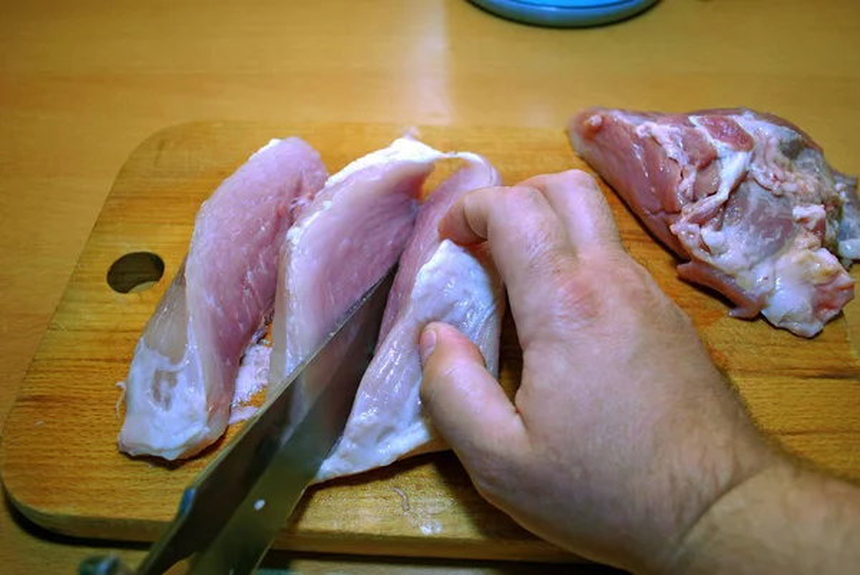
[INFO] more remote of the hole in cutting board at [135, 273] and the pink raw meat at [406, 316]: hole in cutting board
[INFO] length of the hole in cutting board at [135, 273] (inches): 1.1
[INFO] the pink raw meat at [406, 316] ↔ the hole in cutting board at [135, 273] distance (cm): 14.7
